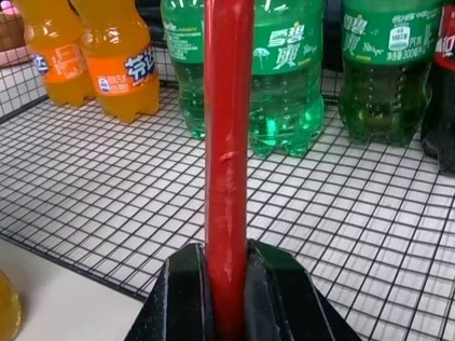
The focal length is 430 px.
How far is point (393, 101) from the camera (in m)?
0.28
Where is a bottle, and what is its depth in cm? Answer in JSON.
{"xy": [120, 54], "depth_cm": 35.8}
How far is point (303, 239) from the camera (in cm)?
24.5
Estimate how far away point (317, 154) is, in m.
0.32
